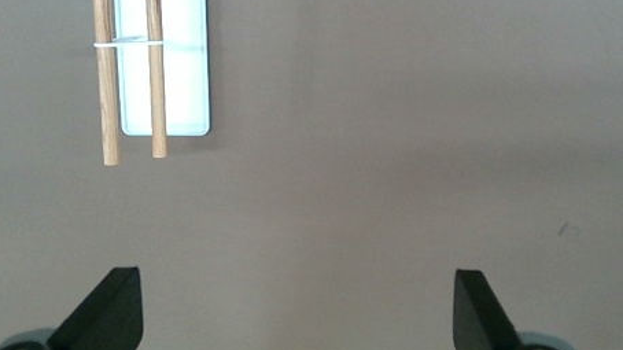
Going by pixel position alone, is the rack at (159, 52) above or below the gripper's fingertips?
above

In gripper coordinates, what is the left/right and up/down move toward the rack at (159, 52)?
left by 6.5 inches / up by 3.1 inches

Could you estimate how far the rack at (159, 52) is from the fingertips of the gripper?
about 16.9 inches

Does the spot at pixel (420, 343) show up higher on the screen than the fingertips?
no

